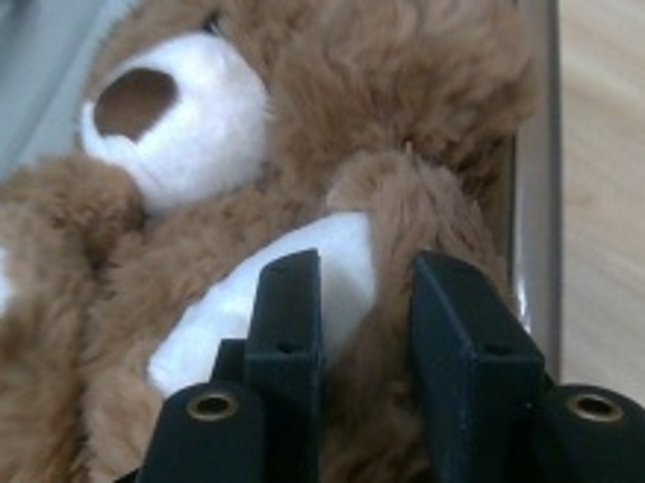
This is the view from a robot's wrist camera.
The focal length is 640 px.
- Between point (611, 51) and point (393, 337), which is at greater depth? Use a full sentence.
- In terms of distance to the camera, between point (611, 51) and point (393, 337) the larger belongs to point (611, 51).
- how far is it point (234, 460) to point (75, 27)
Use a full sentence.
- The real-world distance between point (234, 460) and point (75, 27) is approximately 14.0 inches.
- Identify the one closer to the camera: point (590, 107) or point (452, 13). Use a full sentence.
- In the depth comparison of point (590, 107) and point (452, 13), the closer one is point (452, 13).
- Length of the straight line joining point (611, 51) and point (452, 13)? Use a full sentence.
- In the real scene, point (611, 51) and point (452, 13) are separated by 8.2 inches, point to point.
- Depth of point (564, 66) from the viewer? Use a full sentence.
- By my estimate, point (564, 66) is 12.3 inches from the camera.
